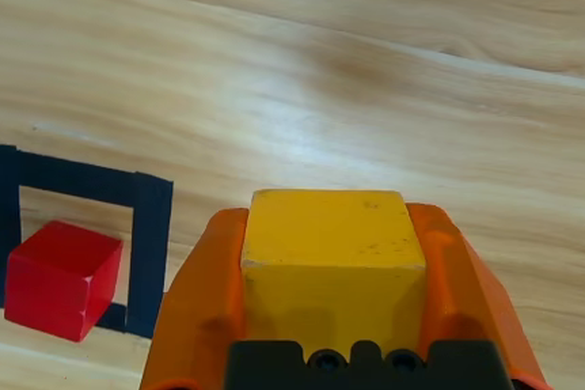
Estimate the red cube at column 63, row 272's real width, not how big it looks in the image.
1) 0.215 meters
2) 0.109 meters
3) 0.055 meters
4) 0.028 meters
3
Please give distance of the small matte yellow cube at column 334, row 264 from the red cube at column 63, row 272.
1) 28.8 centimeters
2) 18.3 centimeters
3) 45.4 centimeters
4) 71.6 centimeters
2
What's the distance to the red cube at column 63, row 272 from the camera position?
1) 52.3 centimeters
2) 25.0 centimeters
2
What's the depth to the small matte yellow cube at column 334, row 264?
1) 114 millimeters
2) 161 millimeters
1
